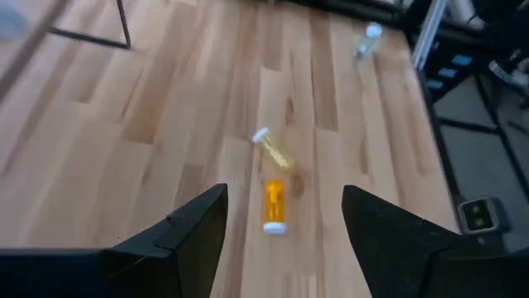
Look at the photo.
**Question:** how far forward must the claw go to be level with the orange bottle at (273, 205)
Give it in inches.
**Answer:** ~7.5 in

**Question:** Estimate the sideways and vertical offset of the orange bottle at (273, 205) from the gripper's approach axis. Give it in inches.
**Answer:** 0.1 in to the left, then 4.7 in down

